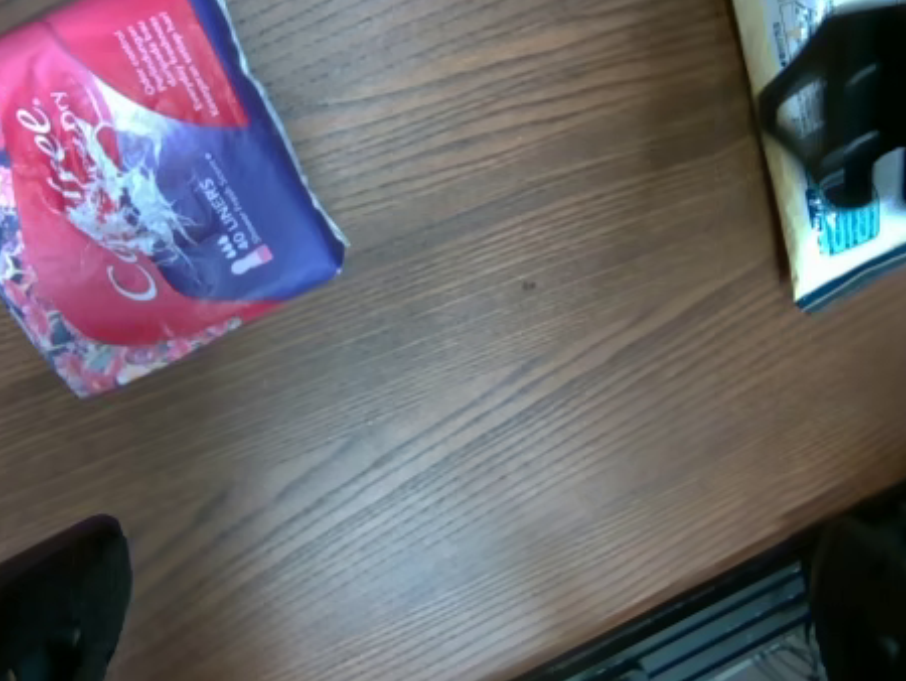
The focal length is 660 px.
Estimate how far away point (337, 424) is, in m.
0.34
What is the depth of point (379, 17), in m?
0.30
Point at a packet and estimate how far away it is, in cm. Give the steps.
Pixel: (91, 146)
Endpoints: (31, 24), (194, 350)
Size in the image = √((194 - 31)² + (350 - 24)²) = 364 px
Actual size ≈ 12.6 cm
Depth = focal length × actual size / size in the image = 660 × 12.6 / 364 = 22.8 cm
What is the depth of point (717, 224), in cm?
37.2
